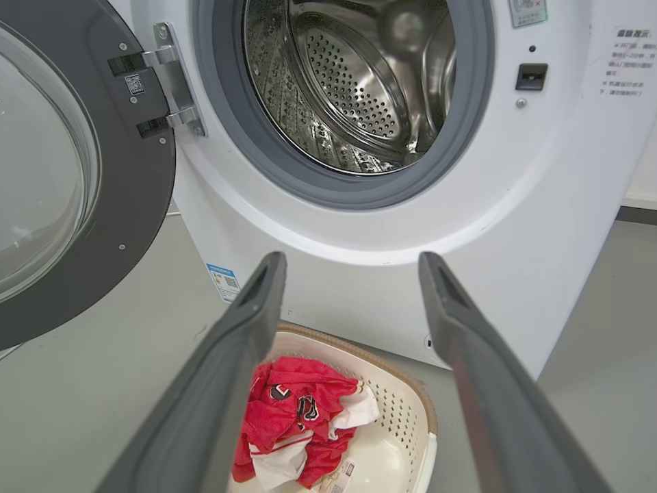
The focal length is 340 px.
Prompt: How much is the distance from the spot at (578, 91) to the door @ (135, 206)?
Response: Around 49.7 cm.

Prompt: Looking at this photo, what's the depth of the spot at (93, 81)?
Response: Around 36.8 cm.

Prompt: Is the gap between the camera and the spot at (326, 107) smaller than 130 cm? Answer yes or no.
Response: Yes.

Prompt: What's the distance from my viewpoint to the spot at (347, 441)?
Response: Around 50.2 cm.

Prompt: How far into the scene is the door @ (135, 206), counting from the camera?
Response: Around 44.7 cm.

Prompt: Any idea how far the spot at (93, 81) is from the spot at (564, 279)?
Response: Around 56.1 cm.

